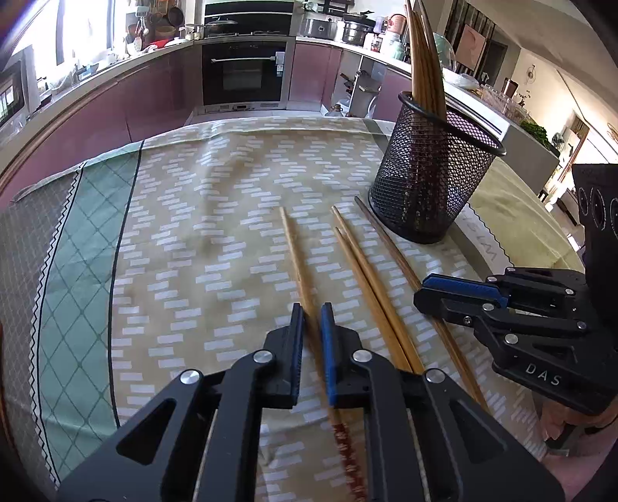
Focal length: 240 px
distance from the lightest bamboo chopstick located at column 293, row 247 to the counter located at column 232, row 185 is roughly 7.9cm
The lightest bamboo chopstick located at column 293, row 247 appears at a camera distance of 15.3cm.
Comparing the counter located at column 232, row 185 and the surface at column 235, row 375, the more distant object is the counter located at column 232, row 185.
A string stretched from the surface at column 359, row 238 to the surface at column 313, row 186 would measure 6.1cm.
